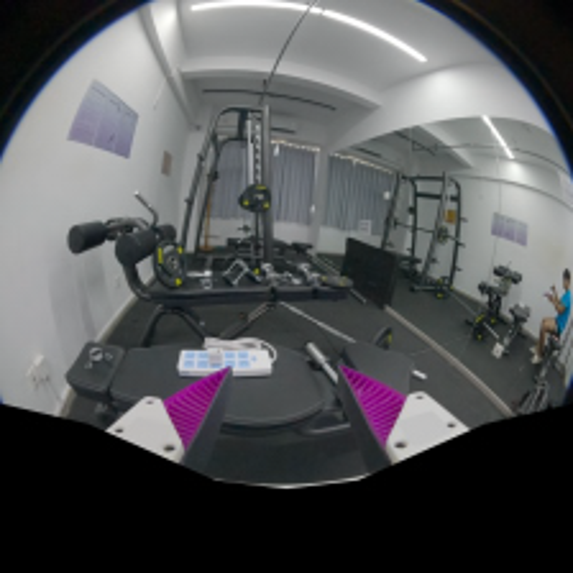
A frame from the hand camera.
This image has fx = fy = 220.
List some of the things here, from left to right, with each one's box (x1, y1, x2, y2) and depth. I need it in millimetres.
black weight bench: [115, 230, 348, 348]; 749 mm
black weight plate: [153, 240, 187, 289]; 1048 mm
white power strip: [177, 348, 271, 376]; 647 mm
cable machine: [179, 105, 274, 263]; 2087 mm
gray curtain: [212, 141, 315, 225]; 4605 mm
gray curtain: [322, 156, 394, 235]; 5068 mm
black flat panel: [340, 238, 399, 307]; 2845 mm

